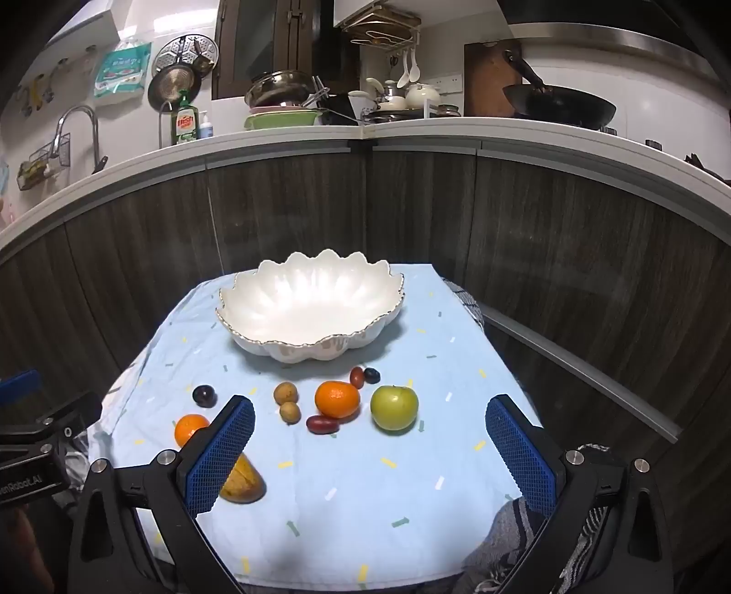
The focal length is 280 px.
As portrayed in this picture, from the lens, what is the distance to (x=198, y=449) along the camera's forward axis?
68 mm

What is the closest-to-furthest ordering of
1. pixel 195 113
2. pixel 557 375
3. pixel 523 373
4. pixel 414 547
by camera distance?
pixel 414 547 < pixel 557 375 < pixel 523 373 < pixel 195 113

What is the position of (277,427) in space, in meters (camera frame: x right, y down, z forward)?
(-0.099, 0.121, 0.274)

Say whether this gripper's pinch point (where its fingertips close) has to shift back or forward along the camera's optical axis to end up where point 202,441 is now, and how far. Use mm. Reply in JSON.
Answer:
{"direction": "back", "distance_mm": 57}

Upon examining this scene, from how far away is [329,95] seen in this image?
940 millimetres

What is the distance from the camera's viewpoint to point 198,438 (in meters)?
0.07

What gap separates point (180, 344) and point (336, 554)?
0.39 meters

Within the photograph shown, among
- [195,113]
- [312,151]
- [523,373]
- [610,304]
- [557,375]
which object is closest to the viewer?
[610,304]

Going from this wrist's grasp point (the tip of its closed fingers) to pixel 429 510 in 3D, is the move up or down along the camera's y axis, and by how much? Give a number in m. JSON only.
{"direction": "down", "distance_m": 0.130}

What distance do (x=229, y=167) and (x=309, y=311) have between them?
421 mm

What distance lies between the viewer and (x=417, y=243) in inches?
27.11

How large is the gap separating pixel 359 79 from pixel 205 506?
5.459 ft

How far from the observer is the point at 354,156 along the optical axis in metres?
0.71

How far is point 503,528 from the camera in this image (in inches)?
6.39

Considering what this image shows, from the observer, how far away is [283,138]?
56.4 cm

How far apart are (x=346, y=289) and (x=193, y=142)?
1.599ft

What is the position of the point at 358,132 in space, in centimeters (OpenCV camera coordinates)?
(-3.0, -50.6, 66.5)

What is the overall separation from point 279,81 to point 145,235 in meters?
0.73

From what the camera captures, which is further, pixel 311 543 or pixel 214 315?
pixel 214 315

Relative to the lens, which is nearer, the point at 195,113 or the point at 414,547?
the point at 414,547

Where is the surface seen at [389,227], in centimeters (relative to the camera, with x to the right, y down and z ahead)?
(5.5, -24.1, 75.5)

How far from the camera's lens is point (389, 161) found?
0.66m

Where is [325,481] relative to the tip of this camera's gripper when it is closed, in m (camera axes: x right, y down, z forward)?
(-0.041, 0.115, 0.093)

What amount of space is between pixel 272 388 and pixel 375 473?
0.547ft

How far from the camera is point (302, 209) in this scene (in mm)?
706

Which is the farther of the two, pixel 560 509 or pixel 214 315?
pixel 214 315

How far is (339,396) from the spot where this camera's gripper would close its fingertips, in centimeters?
15.4
